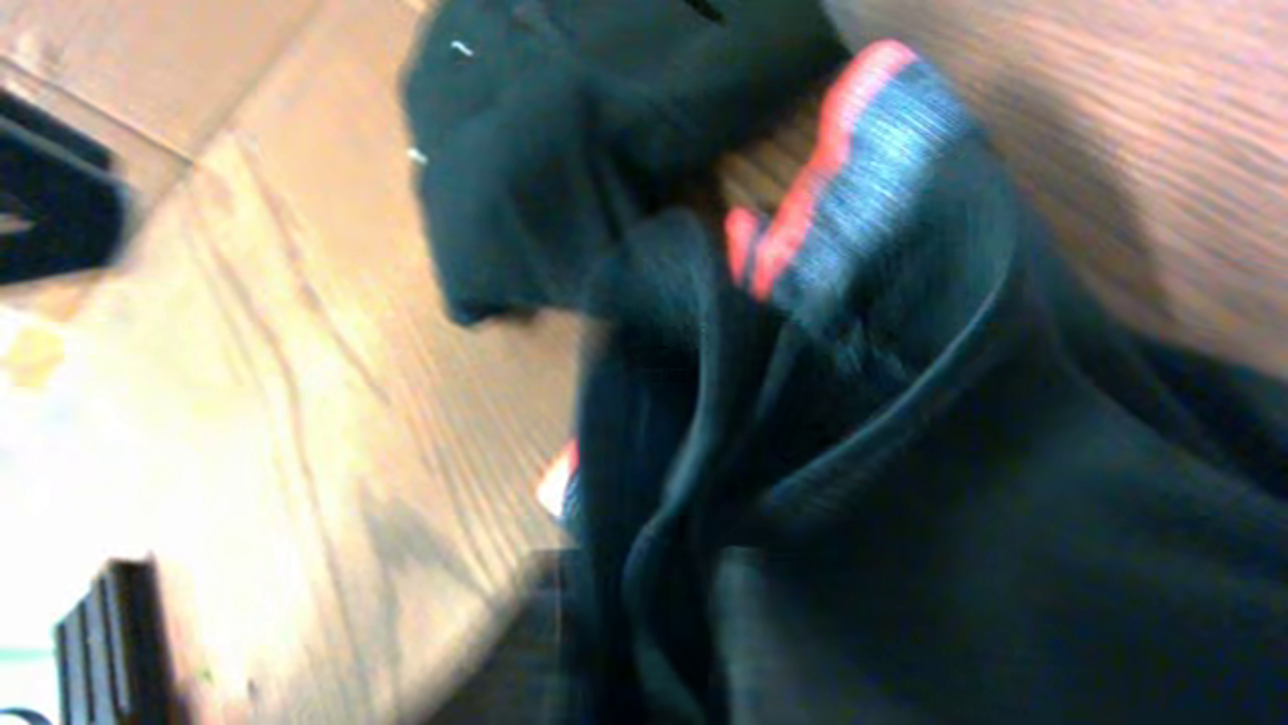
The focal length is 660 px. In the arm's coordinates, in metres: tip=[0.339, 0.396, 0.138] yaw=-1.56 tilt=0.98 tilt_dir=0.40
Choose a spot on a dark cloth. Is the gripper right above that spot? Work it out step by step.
Dark cloth: at (932, 510)
Going straight down, the gripper lands at: (855, 640)
Error right in the picture: about 0.034 m
Error up in the picture: about 0.027 m
Picture right, in the arm's axes = (cos(yaw), sin(yaw)) = (cos(-1.56), sin(-1.56)) = (0.011, -1.000)
Picture up, in the arm's axes = (-sin(yaw), cos(yaw)) = (1.000, 0.011)
Move = error right * picture right + error up * picture up = 0.034 * (0.011, -1.000) + 0.027 * (1.000, 0.011) = (0.027, -0.034) m
Goal = tip + move = (0.339, 0.396) + (0.027, -0.034) = (0.366, 0.362) m
Distance to move = sqrt(0.027^2 + (-0.034)^2) = 0.043 m
Lined up (within 0.02 m)? 0.043 >= 0.02, so no
